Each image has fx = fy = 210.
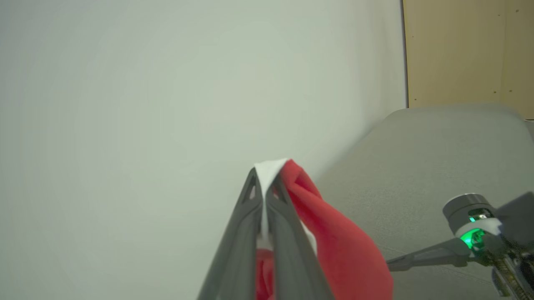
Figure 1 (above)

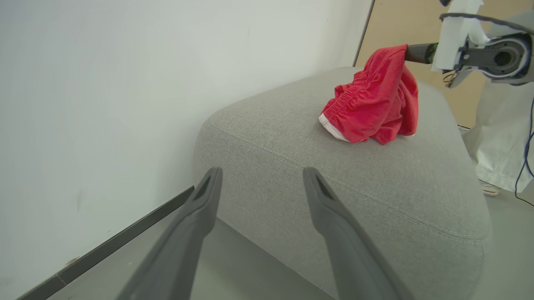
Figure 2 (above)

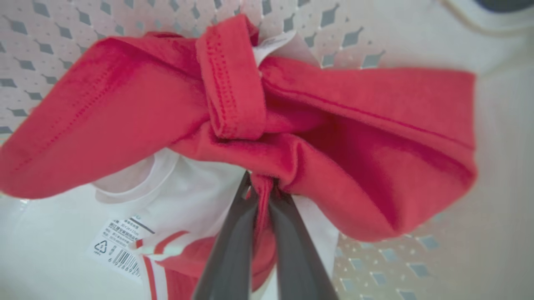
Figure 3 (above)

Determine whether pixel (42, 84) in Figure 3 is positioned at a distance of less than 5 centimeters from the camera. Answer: No
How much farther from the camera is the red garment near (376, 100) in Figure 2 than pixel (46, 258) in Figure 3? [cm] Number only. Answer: 15.8
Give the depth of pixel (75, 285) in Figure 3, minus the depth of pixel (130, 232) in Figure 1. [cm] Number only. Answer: -26.6
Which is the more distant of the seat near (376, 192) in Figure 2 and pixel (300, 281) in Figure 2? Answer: pixel (300, 281) in Figure 2
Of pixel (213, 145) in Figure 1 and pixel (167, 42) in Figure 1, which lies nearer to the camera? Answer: pixel (167, 42) in Figure 1
